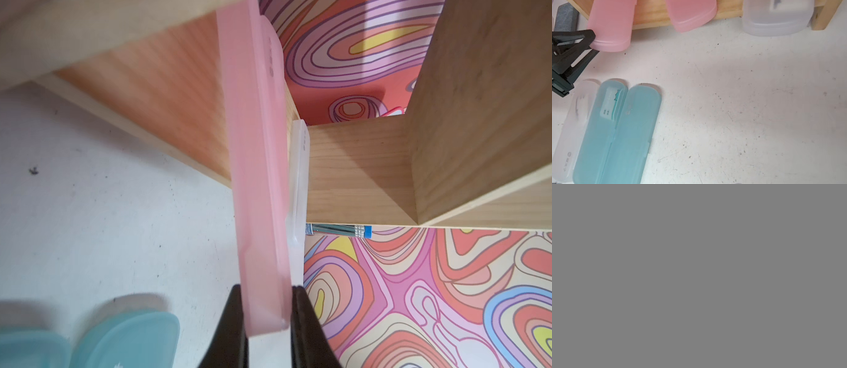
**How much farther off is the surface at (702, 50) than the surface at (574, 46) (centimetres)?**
13.4cm, approximately.

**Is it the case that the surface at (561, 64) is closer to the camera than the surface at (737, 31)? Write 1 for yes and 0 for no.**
1

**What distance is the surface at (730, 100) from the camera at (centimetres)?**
About 32.4cm from the camera.

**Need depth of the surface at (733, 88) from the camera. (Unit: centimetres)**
Maybe 33.0cm.

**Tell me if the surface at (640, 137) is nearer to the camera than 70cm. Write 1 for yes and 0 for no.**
1

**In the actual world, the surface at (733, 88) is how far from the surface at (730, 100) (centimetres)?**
2.0cm

